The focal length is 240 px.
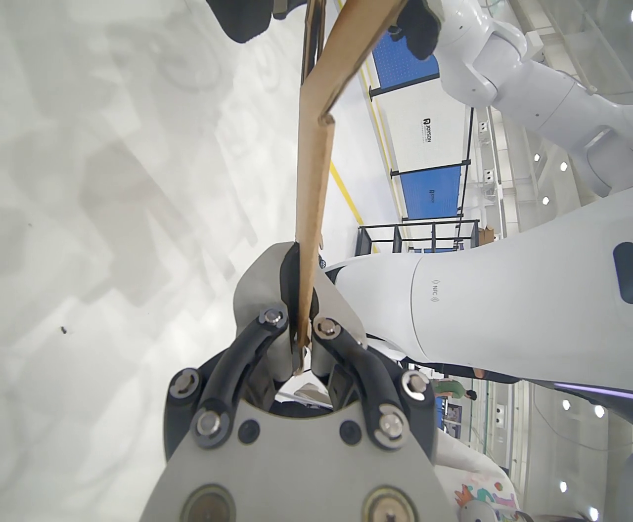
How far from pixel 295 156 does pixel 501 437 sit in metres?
5.801

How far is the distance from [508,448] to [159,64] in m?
6.010

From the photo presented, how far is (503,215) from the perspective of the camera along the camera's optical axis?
4282 mm

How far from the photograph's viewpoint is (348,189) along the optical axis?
2.281m

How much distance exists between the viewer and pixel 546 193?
152.35 inches

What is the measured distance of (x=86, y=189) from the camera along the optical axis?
144mm

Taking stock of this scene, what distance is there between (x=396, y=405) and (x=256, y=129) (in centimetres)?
32.1

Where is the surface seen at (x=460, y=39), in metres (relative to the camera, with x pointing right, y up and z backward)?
(0.195, 0.278, -0.266)

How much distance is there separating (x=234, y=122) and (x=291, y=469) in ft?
0.983

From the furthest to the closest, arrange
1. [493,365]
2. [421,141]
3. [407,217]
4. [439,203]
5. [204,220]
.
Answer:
1. [407,217]
2. [439,203]
3. [421,141]
4. [493,365]
5. [204,220]

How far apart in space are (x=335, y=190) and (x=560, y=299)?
1.867 meters

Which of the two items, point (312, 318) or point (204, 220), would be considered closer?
point (312, 318)

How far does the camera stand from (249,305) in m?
0.101

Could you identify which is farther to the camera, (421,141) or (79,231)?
(421,141)

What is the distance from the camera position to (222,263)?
25.1cm

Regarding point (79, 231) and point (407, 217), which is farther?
point (407, 217)

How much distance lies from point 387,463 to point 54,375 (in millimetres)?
186

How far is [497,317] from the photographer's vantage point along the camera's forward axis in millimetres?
333

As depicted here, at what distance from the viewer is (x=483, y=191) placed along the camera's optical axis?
164.33 inches

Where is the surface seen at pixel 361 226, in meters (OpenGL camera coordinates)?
(0.639, 0.426, -2.590)

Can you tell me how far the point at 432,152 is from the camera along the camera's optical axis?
126.49 inches

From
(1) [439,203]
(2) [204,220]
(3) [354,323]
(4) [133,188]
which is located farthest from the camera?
(1) [439,203]

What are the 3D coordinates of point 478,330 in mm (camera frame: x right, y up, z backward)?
(270, -100, -352)
